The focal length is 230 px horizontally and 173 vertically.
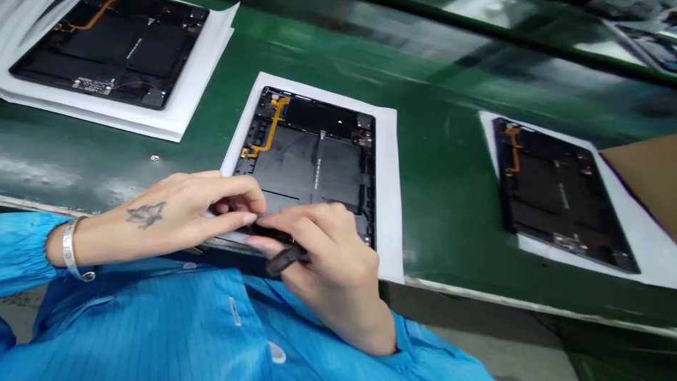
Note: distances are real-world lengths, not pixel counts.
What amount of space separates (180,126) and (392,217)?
0.25m

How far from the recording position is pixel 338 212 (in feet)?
0.64

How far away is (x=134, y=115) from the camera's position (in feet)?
0.51

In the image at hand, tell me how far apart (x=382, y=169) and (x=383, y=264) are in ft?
0.44

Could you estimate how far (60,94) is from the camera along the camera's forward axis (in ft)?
0.37

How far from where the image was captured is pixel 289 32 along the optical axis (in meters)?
0.37

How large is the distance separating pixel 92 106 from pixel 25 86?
69mm

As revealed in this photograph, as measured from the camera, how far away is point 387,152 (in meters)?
0.35

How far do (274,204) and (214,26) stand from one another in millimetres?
305

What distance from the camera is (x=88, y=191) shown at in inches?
4.95

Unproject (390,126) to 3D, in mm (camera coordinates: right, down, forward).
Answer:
(59, -111, 369)

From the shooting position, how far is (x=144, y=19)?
19.1 cm

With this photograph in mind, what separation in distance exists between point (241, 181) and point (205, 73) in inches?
7.34

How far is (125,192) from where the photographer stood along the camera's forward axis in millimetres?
146

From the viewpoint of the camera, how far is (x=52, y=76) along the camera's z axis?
0.11m

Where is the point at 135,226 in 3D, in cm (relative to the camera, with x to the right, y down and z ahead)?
(-11.1, 3.2, 10.4)

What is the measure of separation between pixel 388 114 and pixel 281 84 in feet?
0.50

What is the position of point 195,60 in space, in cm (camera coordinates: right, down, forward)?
(-13.9, -19.7, 21.0)
